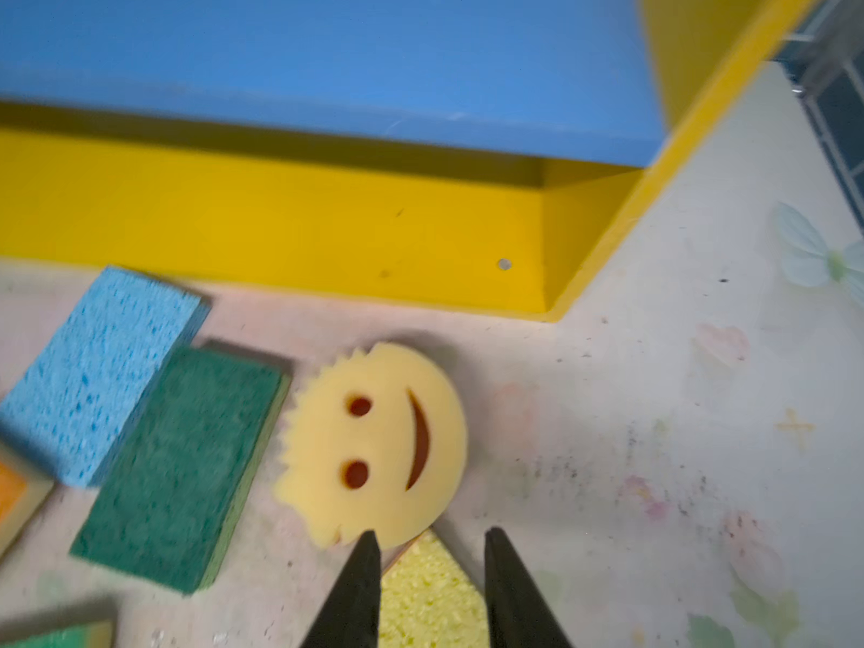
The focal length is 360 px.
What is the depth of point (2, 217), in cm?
27.0
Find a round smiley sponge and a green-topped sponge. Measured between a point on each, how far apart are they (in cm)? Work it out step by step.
Round smiley sponge: pixel (373, 439), depth: about 19.9 cm
Green-topped sponge: pixel (157, 530), depth: about 19.7 cm
Gap across the image: about 12.5 cm
Depth gap = 19.9 - 19.7 = 0.2 cm
Straight-line distance = sqrt(gap across the image^2 + depth gap^2) = sqrt(12.5^2 + 0.2^2) = 12.5 cm
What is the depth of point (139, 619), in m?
0.196
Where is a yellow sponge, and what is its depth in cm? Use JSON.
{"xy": [431, 603], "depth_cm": 19.2}
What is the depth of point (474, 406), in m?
0.246
